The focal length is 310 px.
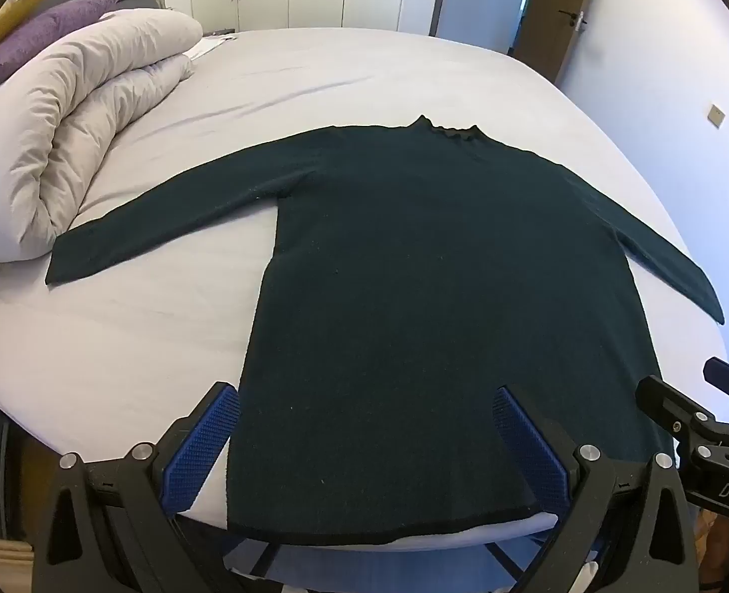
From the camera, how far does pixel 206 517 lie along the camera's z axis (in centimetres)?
15.9

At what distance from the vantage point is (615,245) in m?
0.313

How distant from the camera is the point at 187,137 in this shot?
0.395 metres

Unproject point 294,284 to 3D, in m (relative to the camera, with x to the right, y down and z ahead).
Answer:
(-0.058, -0.010, 0.251)

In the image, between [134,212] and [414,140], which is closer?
[134,212]

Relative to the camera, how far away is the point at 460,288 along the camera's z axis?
0.263 meters

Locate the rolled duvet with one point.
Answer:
(74,123)

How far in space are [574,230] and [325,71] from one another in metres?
0.609

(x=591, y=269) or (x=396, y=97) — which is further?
(x=396, y=97)

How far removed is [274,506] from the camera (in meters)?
0.161

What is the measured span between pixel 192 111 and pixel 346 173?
38.8 centimetres

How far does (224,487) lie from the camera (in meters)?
0.172

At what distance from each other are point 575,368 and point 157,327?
381mm

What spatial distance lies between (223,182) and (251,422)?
26.3cm

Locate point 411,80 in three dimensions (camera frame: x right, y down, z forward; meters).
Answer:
(0.107, -0.497, 0.577)

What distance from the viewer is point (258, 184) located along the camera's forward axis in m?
0.309

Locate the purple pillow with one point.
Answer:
(48, 28)

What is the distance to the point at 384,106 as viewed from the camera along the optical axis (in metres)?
0.475

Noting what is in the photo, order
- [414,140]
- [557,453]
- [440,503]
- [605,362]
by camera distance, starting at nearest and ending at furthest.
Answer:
[557,453] < [440,503] < [605,362] < [414,140]
